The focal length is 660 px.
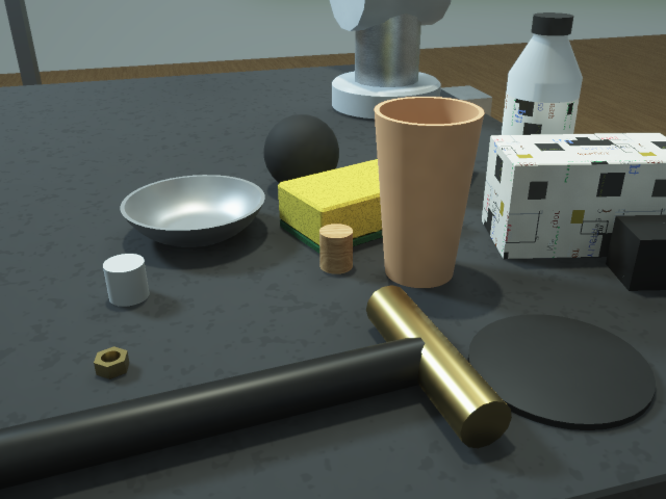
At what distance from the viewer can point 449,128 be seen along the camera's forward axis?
0.375m

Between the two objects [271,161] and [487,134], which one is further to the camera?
[487,134]

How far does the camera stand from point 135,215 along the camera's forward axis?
1.639ft

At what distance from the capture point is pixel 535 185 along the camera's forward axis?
44.4 centimetres

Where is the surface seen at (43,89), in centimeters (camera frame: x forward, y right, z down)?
(93.4, -41.3, -22.8)

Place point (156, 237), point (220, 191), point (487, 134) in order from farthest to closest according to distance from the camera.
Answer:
1. point (487, 134)
2. point (220, 191)
3. point (156, 237)

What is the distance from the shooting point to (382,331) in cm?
36.7

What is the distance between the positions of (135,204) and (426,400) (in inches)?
11.36

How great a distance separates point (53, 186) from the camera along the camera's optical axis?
1.971 ft

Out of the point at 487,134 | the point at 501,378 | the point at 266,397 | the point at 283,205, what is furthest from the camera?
the point at 487,134

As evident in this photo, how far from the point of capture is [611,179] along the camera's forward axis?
1.455 feet

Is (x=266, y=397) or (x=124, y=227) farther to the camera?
(x=124, y=227)

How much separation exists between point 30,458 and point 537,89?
423 mm

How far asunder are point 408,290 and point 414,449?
0.473 feet

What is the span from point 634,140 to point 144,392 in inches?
14.99

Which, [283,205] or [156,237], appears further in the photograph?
[283,205]

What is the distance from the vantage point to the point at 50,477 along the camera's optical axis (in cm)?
29.0

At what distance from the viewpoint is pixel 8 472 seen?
272 millimetres

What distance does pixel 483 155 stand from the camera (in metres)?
0.671

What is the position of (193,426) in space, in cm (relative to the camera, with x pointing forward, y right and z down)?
(29.5, -6.3, 8.0)

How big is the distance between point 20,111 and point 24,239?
40.1 cm

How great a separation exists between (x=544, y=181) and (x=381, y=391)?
20.3 centimetres

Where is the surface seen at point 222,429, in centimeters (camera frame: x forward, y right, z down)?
(30.2, -5.1, 8.3)
